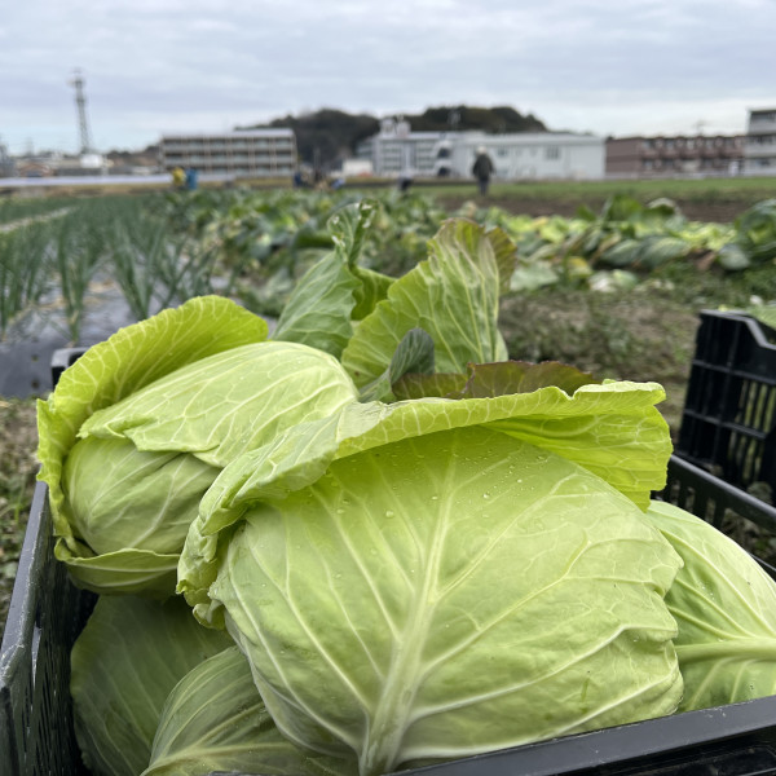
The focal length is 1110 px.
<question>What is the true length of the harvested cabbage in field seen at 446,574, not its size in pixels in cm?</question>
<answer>23.3 cm.</answer>
